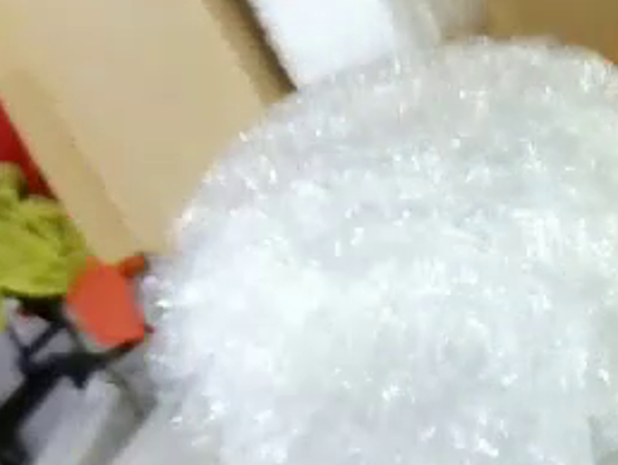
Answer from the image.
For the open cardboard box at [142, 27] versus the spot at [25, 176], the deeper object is the spot at [25, 176].
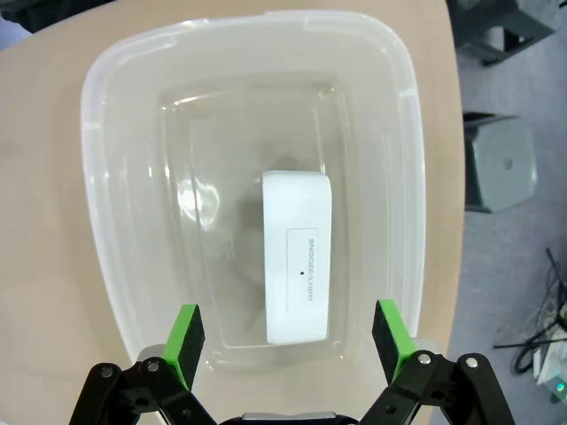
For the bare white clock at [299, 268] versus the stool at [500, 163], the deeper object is the stool.
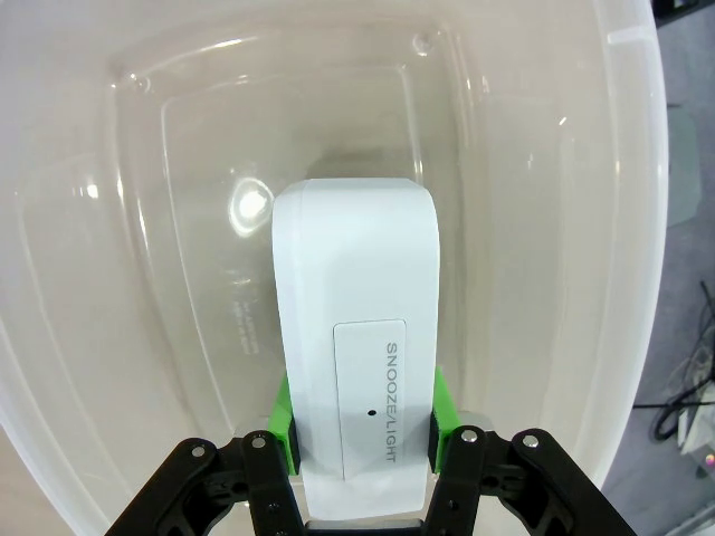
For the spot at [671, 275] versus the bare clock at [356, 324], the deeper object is the spot at [671, 275].
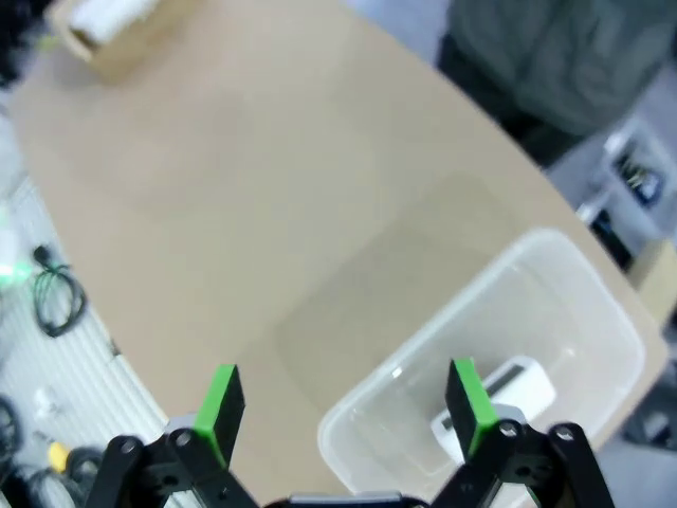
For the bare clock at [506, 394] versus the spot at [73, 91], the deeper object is the spot at [73, 91].
